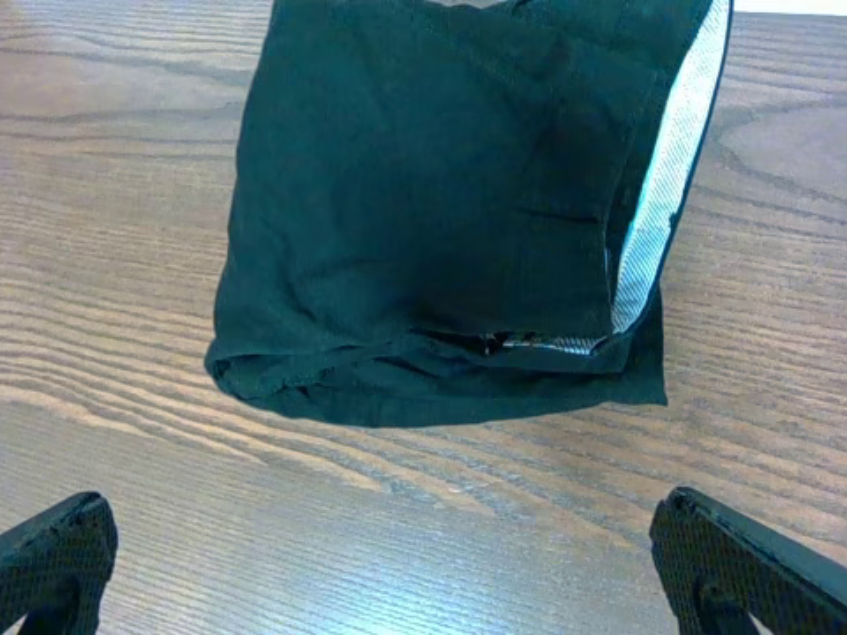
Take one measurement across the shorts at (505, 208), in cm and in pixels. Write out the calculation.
True size ≈ 25.2 cm
Endpoints: (234, 169), (674, 233)
Size in the image = √((674 − 234)² + (233 − 169)²) = 445 px
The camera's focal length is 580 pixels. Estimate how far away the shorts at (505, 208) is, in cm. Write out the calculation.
Distance = focal length × true size ÷ size in the image = 580 × 25.2 ÷ 445 = 32.8 cm
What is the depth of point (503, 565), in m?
0.305
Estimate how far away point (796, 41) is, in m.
0.369
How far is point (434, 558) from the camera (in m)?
0.311
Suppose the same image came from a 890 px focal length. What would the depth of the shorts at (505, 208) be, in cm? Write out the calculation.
Distance = focal length × true size ÷ size in the image = 890 × 25.2 ÷ 445 = 50.4 cm
